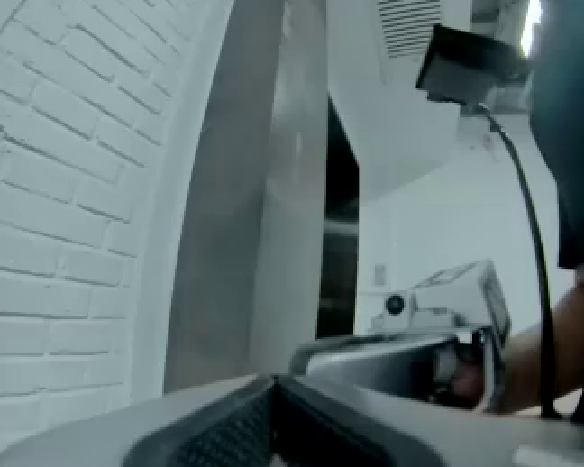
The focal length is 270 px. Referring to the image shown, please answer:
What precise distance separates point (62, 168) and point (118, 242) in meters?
0.162

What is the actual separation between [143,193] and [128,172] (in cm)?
5.2

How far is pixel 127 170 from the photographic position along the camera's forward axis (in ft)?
1.478

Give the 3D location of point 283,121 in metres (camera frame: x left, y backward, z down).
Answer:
(0.014, -0.575, -0.245)

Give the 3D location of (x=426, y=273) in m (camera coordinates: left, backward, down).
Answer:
(-1.413, -2.739, 0.405)

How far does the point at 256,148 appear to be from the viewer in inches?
20.60

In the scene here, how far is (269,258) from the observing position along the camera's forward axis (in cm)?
49.7

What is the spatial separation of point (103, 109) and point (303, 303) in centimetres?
59.9

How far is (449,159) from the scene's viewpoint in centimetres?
278.5

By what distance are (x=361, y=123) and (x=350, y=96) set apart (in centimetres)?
35.7

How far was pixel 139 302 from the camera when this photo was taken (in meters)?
0.462

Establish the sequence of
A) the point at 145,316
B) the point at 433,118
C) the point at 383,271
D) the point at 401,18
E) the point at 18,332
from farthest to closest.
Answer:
the point at 383,271
the point at 433,118
the point at 401,18
the point at 145,316
the point at 18,332

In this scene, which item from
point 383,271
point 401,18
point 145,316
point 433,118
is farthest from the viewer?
point 383,271

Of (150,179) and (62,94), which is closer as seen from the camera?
(62,94)

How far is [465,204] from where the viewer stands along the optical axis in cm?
279.8

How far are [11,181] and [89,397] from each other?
37.8 cm

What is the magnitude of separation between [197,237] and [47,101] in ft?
1.192

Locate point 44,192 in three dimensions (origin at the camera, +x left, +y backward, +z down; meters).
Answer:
(0.369, -0.310, -0.067)

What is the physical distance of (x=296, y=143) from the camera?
0.635 meters

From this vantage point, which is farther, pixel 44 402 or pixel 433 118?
pixel 433 118

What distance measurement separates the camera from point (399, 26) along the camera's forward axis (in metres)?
1.345

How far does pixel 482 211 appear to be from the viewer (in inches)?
107.08

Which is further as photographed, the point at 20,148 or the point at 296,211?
the point at 296,211
